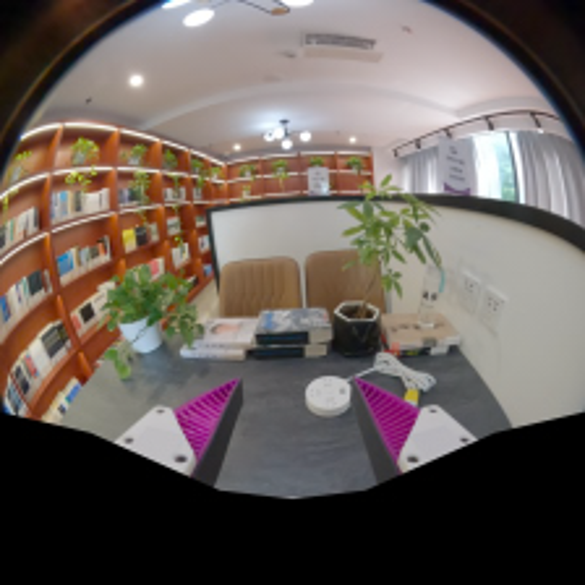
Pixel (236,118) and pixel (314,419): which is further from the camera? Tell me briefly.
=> Pixel (236,118) sits farther back.
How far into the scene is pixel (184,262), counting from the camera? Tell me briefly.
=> It's roughly 9.8 ft from the lens.
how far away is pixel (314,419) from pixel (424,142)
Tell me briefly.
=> They're about 12.5 ft apart.
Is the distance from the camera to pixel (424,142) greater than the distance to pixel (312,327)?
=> yes
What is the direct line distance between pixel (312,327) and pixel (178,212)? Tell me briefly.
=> I'd say 10.8 ft.
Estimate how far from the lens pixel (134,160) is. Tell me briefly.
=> 5.3 ft, roughly.
